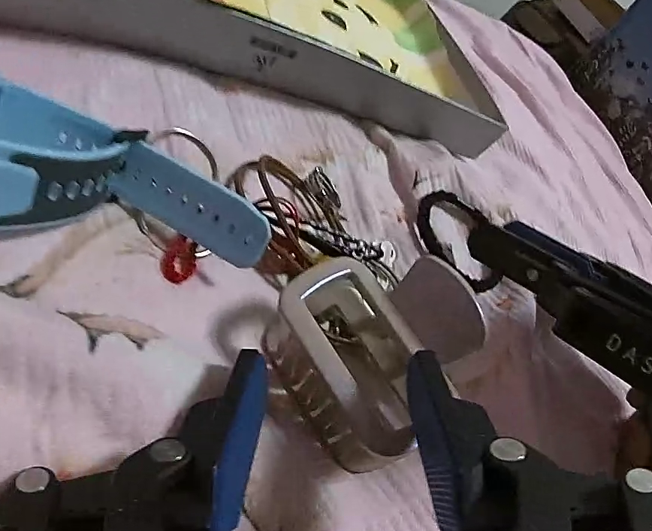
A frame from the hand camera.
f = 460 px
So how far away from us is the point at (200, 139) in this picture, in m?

0.167

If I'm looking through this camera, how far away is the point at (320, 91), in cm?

22.0

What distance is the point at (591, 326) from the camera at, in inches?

5.6

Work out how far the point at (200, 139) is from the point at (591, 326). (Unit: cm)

15.8

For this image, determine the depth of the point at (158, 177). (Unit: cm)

13.0

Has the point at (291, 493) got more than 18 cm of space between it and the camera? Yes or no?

no

